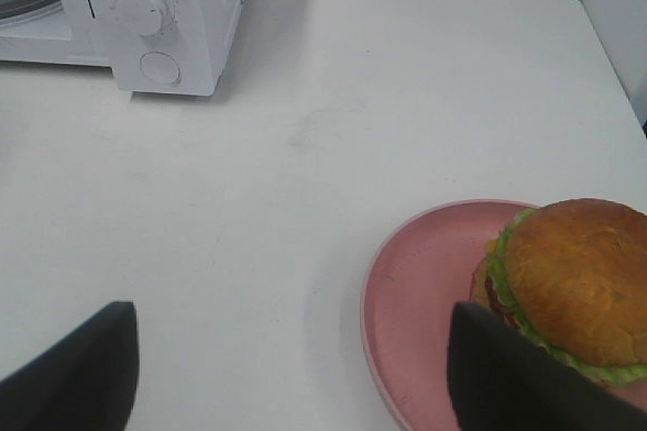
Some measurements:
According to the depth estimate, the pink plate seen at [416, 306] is 0.383m from the camera.
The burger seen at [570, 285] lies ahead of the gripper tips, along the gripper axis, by 0.191m.
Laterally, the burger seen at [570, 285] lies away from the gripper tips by 0.171m to the right.
